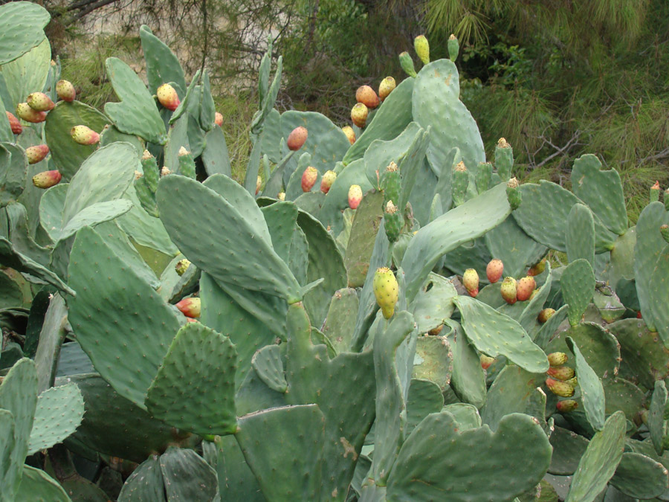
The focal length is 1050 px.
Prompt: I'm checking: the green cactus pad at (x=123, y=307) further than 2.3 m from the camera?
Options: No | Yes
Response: No

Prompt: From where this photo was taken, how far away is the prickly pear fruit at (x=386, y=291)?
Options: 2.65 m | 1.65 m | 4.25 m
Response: 1.65 m

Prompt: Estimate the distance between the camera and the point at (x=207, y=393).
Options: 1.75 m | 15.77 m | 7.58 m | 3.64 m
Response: 1.75 m

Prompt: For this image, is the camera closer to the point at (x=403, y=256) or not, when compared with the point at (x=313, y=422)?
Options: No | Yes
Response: No

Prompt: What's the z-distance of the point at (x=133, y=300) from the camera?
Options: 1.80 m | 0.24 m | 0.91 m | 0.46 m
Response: 1.80 m

